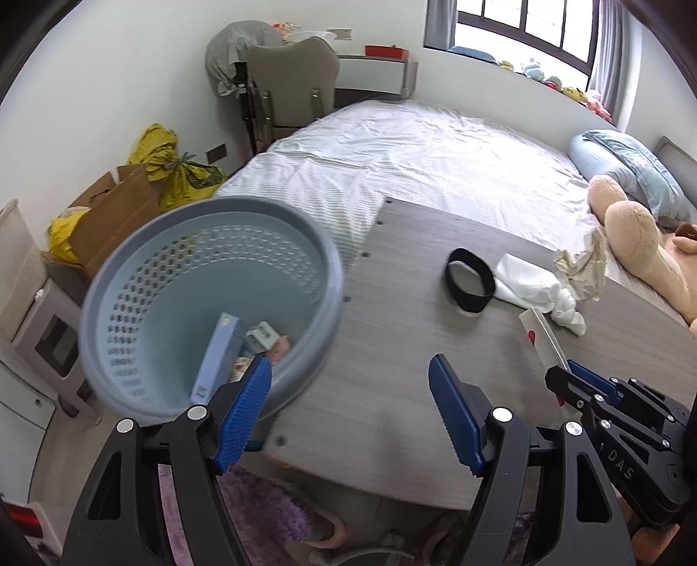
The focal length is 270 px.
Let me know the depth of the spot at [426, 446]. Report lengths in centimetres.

Its depth is about 15.1 cm.

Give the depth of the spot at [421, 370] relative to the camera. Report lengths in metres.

Somewhere near 0.186 m.

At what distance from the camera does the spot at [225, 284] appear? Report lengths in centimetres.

The camera is 35.0 cm from the spot at [225, 284].

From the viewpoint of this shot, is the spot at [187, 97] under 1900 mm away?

yes

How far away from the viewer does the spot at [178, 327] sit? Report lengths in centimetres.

Estimated at 32.2 cm.

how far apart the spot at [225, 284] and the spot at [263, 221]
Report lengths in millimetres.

The distance is about 118 mm.

